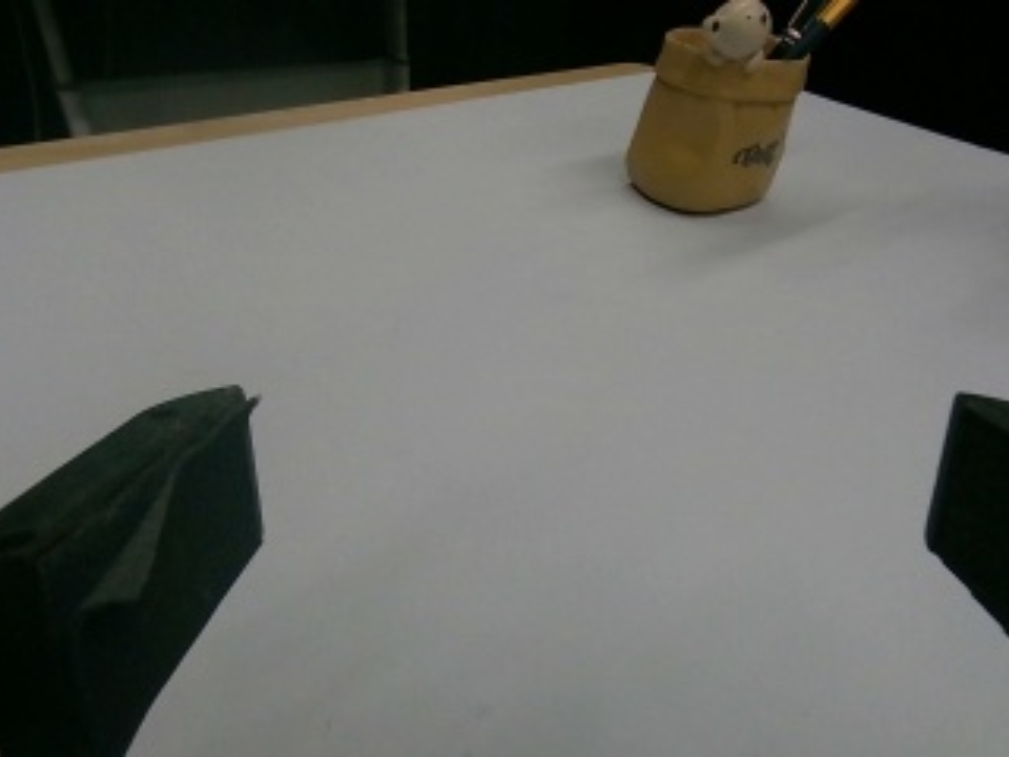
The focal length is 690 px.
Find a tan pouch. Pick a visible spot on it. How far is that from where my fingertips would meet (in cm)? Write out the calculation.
Where the fingertips would meet: pixel (582, 424), depth ≈ 11.4 cm
Tan pouch: pixel (711, 130), depth ≈ 33.7 cm
Ahead = object depth - fingertip depth = 33.7 - 11.4 = 22.3 cm
Right of the fingertips ≈ 8.3 cm
Down from the fingertips ≈ -13.0 cm
Distance = √(ahead² + right² + down²) = √(22.3² + 8.3² + (-13.0)²) = 27.1 cm
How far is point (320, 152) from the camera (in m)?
0.396
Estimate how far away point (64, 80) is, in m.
1.369
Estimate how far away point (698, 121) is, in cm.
33.7
